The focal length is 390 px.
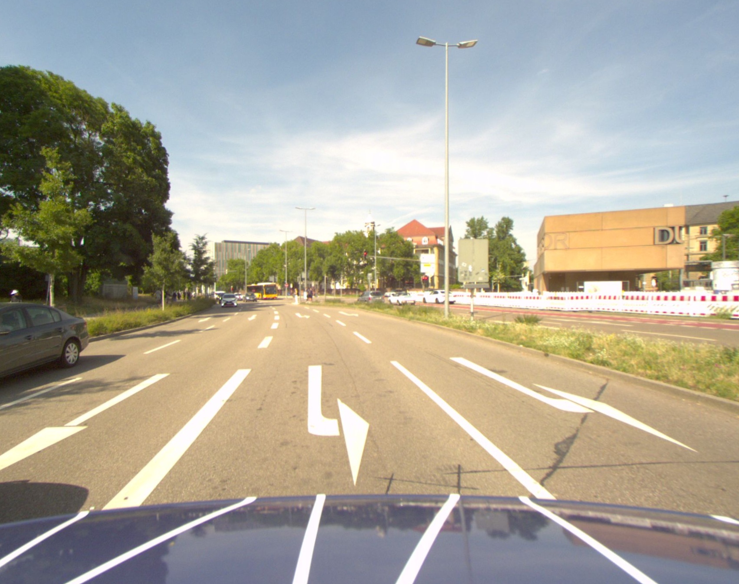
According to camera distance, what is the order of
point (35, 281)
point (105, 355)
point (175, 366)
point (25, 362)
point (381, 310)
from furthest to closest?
point (35, 281)
point (381, 310)
point (105, 355)
point (175, 366)
point (25, 362)

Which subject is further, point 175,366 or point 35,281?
point 35,281

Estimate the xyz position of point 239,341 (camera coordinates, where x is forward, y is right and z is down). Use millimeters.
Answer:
(13039, -4549, 1695)

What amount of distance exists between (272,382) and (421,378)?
2713 millimetres

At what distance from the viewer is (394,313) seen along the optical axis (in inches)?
986

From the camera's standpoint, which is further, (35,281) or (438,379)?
(35,281)

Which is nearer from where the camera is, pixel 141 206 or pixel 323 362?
pixel 323 362

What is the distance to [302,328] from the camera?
55.6 feet

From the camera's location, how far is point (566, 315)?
78.9 feet

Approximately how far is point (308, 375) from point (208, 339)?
306 inches

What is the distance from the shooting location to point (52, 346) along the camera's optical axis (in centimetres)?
717

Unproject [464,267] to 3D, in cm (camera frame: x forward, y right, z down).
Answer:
(1535, 340, -92)

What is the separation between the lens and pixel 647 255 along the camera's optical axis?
3352 centimetres

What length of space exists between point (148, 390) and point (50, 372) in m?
3.50

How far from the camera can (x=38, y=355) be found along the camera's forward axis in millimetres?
6665

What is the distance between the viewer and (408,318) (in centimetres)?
1853

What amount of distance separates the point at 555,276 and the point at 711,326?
22.3 metres

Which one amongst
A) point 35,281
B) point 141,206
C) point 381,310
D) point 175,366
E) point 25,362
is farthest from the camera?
point 35,281

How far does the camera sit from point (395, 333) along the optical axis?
1460 centimetres

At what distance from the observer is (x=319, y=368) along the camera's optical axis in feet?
27.3

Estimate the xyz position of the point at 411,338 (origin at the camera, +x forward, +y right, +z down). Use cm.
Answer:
(1311, 123, 151)

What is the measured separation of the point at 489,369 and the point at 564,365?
1.29m

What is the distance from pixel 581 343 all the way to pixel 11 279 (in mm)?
45016
